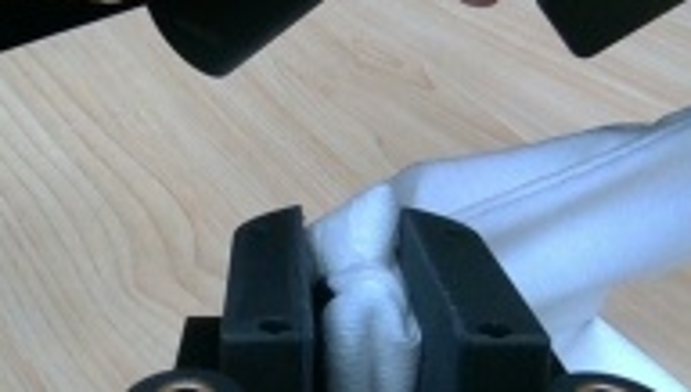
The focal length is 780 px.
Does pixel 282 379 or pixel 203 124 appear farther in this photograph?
pixel 203 124

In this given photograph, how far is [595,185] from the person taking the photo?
15.1 cm

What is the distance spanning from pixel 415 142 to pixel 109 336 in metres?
0.17

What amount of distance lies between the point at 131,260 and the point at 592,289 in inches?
7.78

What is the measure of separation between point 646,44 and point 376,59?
149 millimetres

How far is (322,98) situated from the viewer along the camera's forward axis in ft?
1.28

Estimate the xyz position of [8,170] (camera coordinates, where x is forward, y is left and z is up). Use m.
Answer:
(0.336, 0.150, 0.011)

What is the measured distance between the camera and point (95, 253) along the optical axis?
11.87 inches

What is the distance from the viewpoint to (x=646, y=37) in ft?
1.48

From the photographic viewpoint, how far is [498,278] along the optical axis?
10.9 cm

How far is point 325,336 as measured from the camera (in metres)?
0.11

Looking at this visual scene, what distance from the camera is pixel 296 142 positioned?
364 millimetres

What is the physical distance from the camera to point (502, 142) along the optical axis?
14.62 inches

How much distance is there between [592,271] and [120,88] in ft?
0.97

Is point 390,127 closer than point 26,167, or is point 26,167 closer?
point 26,167

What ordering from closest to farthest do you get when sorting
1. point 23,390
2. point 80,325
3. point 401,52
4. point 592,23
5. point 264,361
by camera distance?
point 264,361, point 592,23, point 23,390, point 80,325, point 401,52

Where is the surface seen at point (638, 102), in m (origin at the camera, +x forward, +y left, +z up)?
(0.401, -0.143, 0.046)
